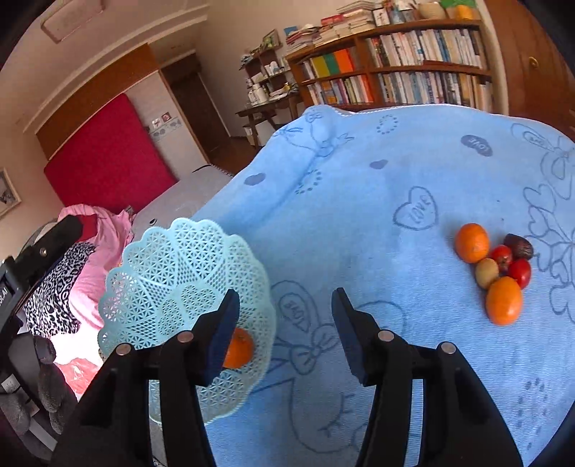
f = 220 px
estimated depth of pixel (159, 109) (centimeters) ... 263.3
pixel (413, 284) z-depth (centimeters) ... 18.0
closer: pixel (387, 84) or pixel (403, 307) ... pixel (403, 307)
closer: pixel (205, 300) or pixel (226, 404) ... pixel (226, 404)
